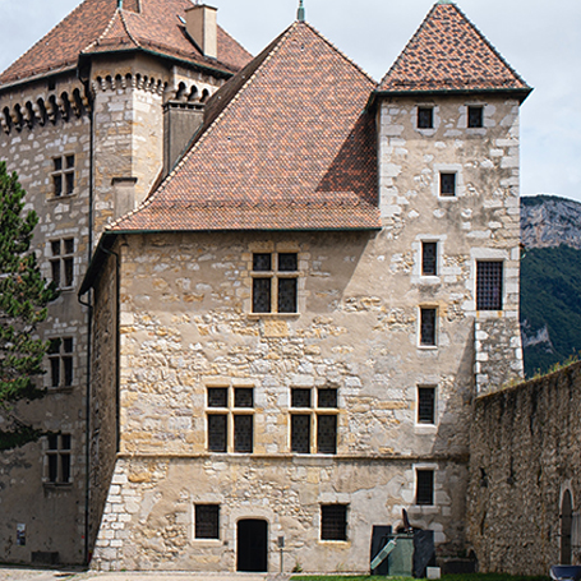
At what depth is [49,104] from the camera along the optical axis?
132 ft

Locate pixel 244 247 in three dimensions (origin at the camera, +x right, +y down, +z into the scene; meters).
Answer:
(-1.12, -1.06, 29.18)

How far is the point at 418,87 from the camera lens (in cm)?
2945

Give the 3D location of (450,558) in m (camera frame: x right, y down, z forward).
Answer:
(3.67, 6.16, 27.79)

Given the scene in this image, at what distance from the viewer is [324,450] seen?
2854cm

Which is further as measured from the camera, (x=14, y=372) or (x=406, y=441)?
(x=14, y=372)

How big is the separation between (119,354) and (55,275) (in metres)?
11.9

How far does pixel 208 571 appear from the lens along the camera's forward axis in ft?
91.0

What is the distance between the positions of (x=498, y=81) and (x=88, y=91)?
49.4ft

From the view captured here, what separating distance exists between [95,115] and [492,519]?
19843mm

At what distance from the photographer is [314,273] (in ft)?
95.4

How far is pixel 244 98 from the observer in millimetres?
32367

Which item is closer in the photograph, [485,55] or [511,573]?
[511,573]

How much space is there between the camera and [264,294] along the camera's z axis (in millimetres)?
29133

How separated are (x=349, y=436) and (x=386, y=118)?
784 centimetres

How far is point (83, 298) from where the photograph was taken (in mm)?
39280

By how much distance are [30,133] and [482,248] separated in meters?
18.8

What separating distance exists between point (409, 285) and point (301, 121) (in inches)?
221

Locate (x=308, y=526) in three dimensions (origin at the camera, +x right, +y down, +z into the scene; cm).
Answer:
(41, 547, 2797)

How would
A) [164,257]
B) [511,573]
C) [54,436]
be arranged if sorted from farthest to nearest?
[54,436], [164,257], [511,573]

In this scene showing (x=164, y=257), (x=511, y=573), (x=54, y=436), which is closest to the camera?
(x=511, y=573)

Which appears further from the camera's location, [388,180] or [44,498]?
[44,498]

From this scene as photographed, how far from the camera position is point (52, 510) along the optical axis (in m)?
38.4
